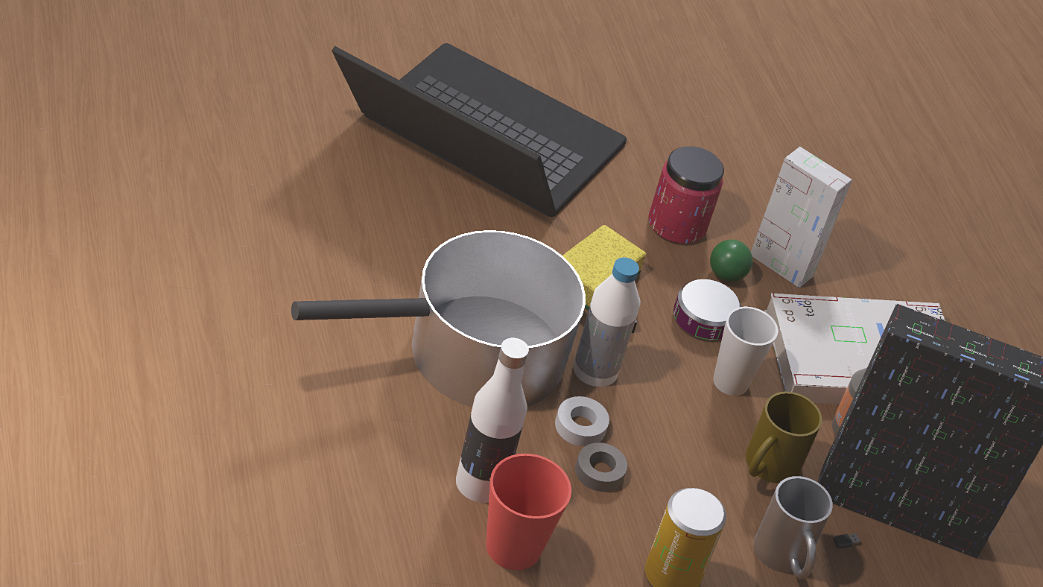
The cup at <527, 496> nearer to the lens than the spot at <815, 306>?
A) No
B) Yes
B
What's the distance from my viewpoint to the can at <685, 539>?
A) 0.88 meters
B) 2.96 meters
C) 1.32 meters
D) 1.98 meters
D
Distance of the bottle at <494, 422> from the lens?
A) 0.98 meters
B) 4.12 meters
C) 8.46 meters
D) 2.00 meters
D
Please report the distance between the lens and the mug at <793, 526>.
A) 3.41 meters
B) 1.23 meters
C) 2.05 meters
C
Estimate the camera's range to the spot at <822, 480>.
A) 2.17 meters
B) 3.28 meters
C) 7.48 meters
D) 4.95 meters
A
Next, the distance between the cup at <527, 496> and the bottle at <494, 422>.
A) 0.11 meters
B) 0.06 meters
A
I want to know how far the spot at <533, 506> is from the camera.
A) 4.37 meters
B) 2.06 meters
B
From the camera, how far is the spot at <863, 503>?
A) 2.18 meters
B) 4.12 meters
A
